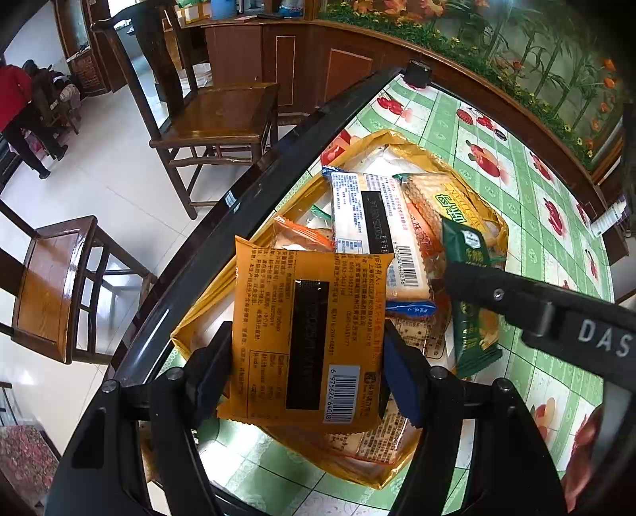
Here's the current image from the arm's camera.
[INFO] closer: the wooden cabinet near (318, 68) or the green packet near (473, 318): green packet
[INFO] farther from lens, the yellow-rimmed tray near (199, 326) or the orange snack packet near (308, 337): yellow-rimmed tray
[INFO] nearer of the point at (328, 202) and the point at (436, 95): point at (328, 202)
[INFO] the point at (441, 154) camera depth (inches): 12
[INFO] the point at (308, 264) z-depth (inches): 4
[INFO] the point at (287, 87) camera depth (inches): 46
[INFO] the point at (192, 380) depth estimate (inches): 3
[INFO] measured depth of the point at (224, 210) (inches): 9
